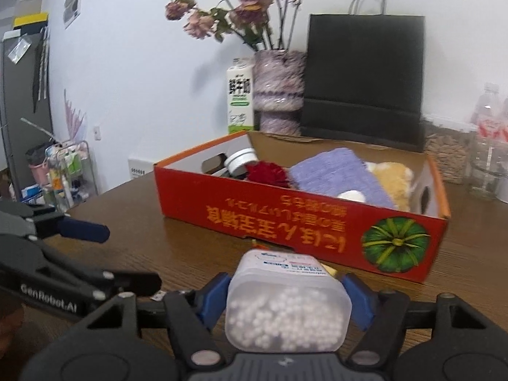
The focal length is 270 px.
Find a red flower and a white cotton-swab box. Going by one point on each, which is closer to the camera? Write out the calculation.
Red flower: pixel (263, 173), depth ≈ 32.0 cm
White cotton-swab box: pixel (285, 305), depth ≈ 9.9 cm
Compare the depths: 9.9 < 32.0
Answer: white cotton-swab box
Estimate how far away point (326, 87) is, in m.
0.527
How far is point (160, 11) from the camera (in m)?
0.759
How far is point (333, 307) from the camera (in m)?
0.099
